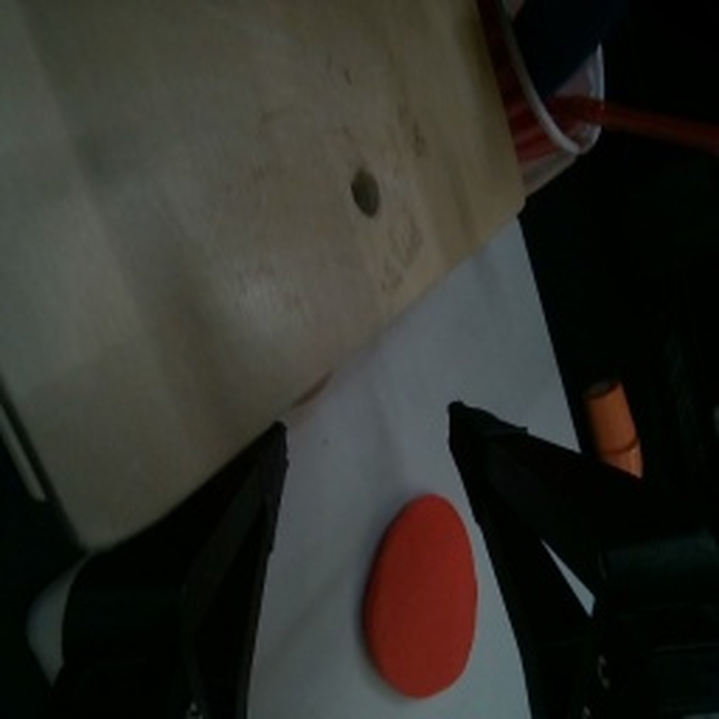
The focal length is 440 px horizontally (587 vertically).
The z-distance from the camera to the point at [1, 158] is 5.8 cm.
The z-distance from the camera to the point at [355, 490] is 20.4 cm.
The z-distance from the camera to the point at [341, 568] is 19.4 cm.
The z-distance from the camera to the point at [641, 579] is 7.2 cm.
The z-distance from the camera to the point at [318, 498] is 19.0 cm.
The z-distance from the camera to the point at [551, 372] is 33.0 cm.
